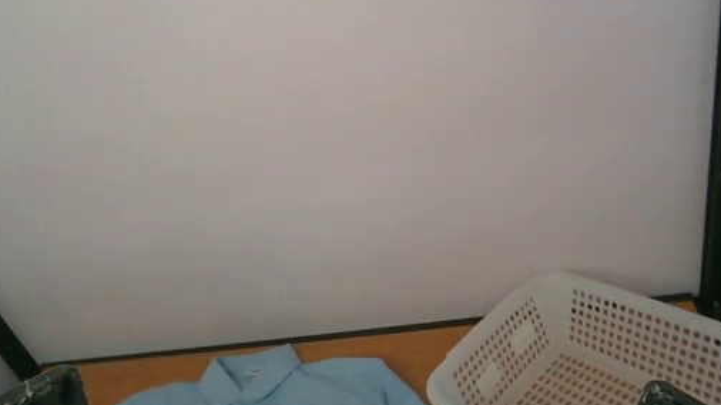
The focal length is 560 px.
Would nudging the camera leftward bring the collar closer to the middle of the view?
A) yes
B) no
A

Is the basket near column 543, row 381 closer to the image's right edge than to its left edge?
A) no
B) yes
B

